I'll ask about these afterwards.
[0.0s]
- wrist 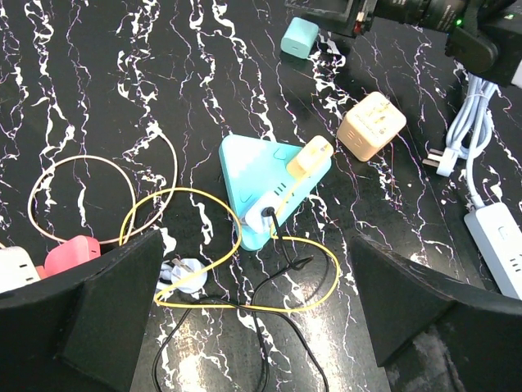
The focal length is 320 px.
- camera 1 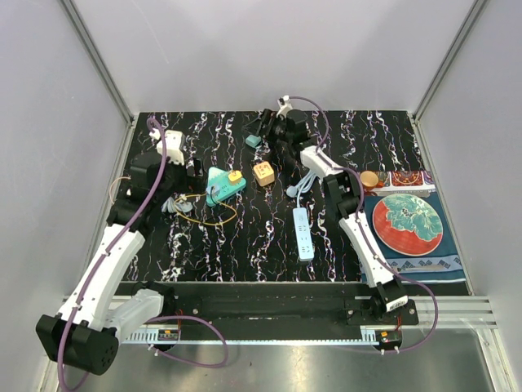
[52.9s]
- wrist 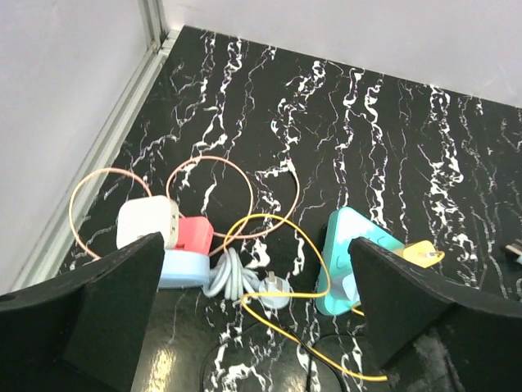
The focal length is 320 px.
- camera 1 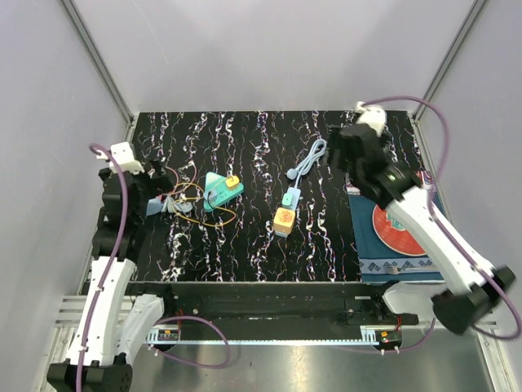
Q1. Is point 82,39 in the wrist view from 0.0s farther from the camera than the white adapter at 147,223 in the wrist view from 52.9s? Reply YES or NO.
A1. YES

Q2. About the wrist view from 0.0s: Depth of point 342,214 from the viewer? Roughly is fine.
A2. 16 in

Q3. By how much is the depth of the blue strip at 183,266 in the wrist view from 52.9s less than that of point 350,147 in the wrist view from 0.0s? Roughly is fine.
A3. 4 in

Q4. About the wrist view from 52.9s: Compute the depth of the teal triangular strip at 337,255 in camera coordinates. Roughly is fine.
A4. 15 in

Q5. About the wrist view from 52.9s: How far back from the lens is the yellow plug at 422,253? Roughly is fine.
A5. 14 in

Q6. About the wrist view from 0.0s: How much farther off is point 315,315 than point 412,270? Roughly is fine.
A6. 11 in

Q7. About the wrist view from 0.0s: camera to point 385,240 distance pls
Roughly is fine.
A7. 16 in

